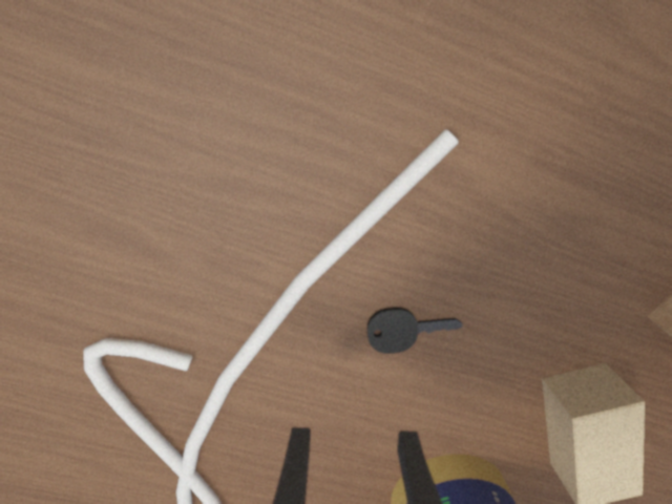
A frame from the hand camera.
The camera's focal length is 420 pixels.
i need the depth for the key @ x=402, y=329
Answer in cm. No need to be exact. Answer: 19 centimeters
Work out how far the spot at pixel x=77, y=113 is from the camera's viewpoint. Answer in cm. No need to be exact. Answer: 15 centimeters
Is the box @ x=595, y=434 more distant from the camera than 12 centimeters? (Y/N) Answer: Y
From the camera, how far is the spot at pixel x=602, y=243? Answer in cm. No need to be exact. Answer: 18 centimeters
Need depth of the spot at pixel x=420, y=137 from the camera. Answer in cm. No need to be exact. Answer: 16 centimeters
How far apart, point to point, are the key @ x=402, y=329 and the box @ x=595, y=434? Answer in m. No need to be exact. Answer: 0.10 meters
